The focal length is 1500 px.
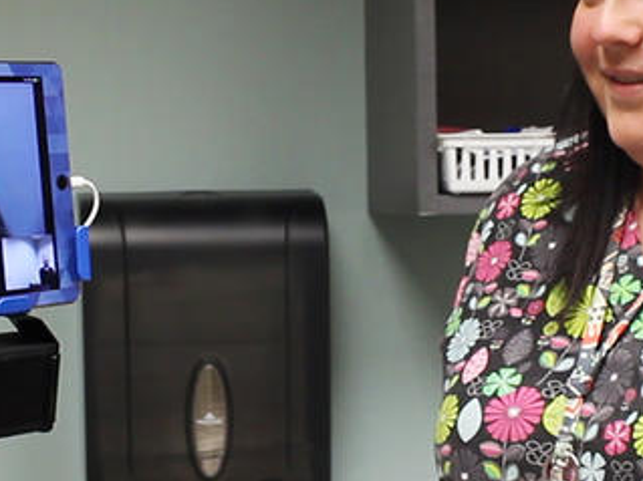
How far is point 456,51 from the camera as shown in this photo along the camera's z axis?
6.63 feet

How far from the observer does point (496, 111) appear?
6.67ft

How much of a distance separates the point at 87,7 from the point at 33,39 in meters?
0.08

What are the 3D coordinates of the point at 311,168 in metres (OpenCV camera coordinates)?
(-0.01, -0.10, 2.04)

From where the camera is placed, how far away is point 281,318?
1954mm

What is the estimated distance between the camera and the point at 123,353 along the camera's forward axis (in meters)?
1.92

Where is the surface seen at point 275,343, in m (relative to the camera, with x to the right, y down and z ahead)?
(-0.06, 0.13, 1.96)

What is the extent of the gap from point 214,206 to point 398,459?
1.49 feet

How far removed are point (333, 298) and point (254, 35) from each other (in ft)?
1.23

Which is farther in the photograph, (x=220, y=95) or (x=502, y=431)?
(x=220, y=95)

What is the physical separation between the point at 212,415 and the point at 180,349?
10 cm

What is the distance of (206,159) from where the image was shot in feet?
6.62

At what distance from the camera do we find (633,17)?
1.04m

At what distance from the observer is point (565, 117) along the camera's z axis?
1245 millimetres

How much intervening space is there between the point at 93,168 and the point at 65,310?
0.63 feet

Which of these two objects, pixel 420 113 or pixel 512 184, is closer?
pixel 512 184

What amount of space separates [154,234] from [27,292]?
30.2 inches

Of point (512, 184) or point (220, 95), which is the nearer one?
point (512, 184)

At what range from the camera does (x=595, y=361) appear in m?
1.11

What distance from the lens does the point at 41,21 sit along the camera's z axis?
6.46 ft

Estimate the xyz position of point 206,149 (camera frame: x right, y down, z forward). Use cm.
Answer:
(-15, -12, 202)
